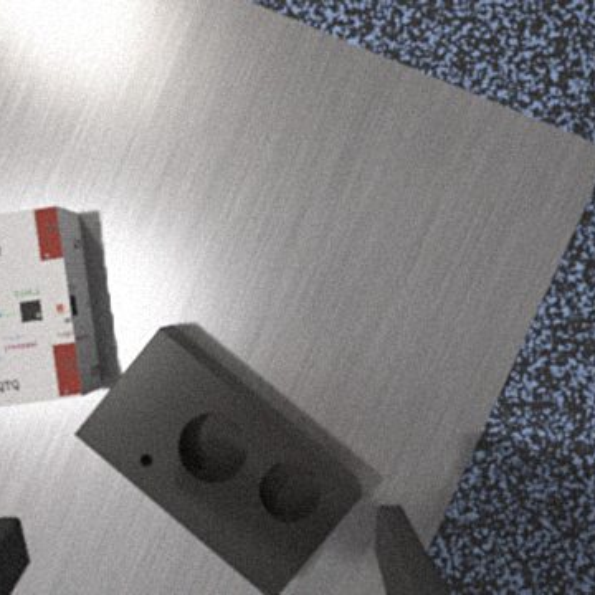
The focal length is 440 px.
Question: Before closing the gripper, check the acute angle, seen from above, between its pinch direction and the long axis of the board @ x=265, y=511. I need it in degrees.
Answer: 40

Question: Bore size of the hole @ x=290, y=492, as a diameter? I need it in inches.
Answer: 1

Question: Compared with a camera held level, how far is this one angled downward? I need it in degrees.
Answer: 88

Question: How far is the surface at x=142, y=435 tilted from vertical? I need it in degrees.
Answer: 90

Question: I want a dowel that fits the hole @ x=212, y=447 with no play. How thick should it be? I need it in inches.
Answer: 1

